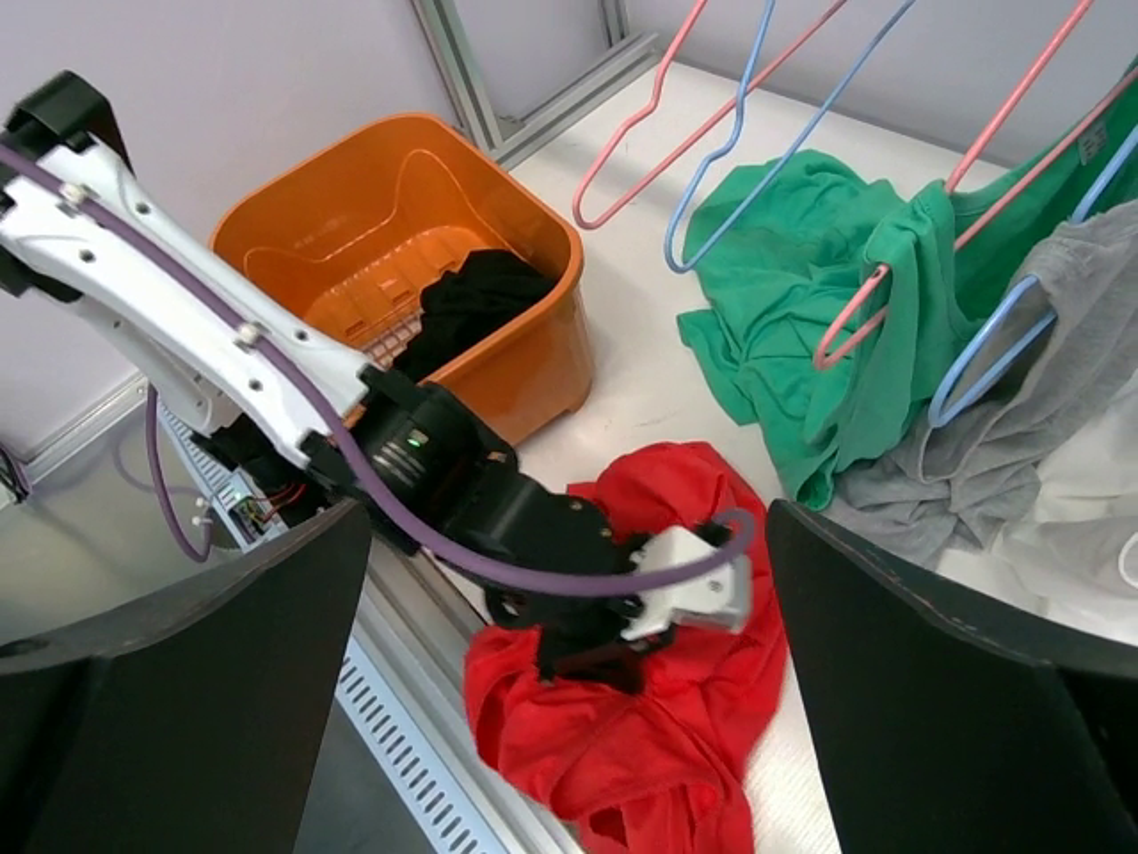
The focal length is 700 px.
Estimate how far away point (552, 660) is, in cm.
43.5
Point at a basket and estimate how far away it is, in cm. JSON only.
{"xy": [345, 239], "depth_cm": 80.5}
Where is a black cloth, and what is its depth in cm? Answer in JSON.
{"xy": [495, 285], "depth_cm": 60.4}
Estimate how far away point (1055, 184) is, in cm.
36.3
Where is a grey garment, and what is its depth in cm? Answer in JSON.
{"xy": [953, 481], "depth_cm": 47.2}
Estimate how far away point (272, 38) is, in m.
0.76
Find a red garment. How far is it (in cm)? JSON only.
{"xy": [642, 769], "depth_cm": 45.0}
